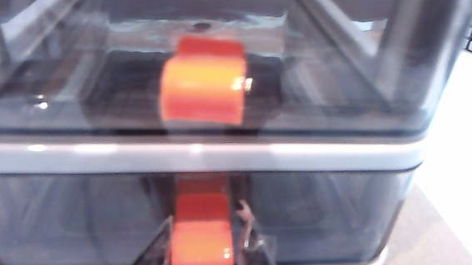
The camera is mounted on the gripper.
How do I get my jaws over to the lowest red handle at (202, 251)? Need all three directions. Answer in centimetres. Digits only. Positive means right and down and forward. (-0.2, +0.3, -0.2)
